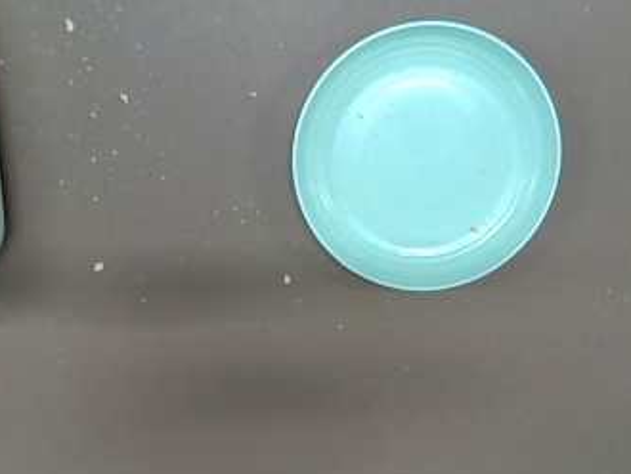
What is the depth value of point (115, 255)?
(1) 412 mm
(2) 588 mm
2

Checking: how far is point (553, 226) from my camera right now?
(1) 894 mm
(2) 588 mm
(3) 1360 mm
2

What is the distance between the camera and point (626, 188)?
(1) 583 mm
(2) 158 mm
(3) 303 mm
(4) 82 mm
1

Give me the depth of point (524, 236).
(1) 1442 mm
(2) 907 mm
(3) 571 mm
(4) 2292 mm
3

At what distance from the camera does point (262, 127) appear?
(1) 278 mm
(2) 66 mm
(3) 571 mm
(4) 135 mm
3

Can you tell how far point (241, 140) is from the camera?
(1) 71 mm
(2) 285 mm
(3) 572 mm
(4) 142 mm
3

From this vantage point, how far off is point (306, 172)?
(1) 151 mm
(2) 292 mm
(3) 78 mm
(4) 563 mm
4

